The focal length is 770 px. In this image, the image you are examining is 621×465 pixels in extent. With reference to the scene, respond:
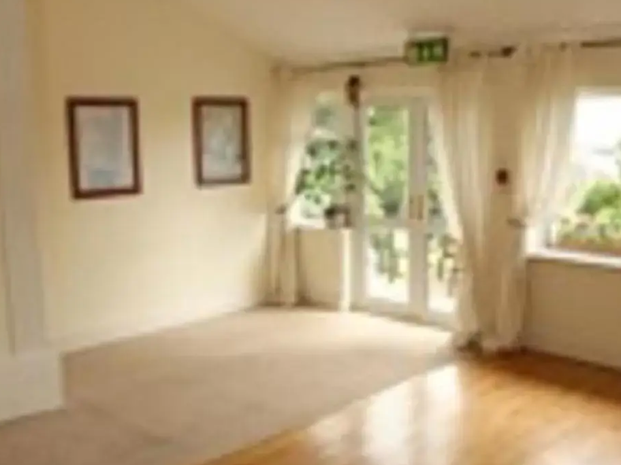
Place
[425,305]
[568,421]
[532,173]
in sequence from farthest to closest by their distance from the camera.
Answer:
[425,305] → [532,173] → [568,421]

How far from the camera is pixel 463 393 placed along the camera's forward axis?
4632 millimetres

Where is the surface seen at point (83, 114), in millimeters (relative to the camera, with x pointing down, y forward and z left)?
(-853, 5694, 1611)

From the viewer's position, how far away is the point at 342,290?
682cm

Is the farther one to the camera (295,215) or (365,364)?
(295,215)

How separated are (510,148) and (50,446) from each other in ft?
11.5

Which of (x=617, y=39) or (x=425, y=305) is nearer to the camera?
(x=617, y=39)

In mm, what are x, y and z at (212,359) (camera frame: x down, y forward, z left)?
(887, 5467, 667)

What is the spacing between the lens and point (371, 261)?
6758 mm

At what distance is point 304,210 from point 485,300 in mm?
2157

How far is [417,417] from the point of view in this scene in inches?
168

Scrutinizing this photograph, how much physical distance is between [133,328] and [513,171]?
3.18m

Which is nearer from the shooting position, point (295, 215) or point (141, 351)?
point (141, 351)

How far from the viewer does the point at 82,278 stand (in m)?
5.87

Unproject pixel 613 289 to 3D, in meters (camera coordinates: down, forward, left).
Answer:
(0.38, 4.96, -2.03)

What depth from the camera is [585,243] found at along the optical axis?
532 centimetres

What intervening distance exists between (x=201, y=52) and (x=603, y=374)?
13.1ft

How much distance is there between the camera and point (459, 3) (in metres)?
4.90

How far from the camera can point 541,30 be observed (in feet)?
16.5

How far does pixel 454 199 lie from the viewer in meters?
5.68

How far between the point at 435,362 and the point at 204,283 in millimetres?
2303

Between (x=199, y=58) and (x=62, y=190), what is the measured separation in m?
1.58

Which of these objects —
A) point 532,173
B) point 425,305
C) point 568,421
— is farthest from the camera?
point 425,305
